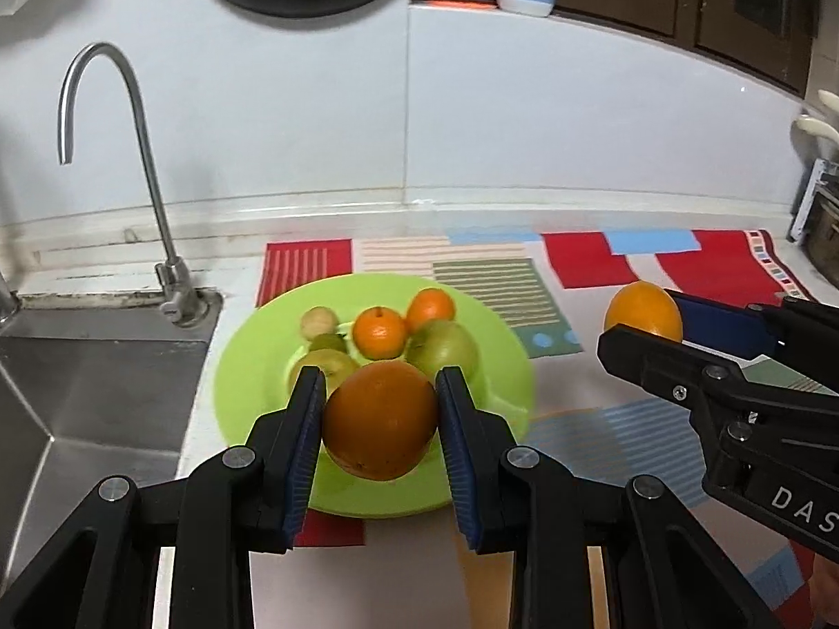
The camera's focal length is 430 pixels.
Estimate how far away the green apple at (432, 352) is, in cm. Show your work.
True size ≈ 4.8 cm
Opposite edges: (404, 357), (476, 345)
Size in the image = sqrt((476 - 404)^2 + (357 - 345)^2) = 73 px
Distance from the camera = focal length * true size / size in the image = 430 * 4.8 / 73 = 28.3 cm
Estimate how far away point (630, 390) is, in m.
0.283
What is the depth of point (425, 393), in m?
0.109
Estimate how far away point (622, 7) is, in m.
0.385
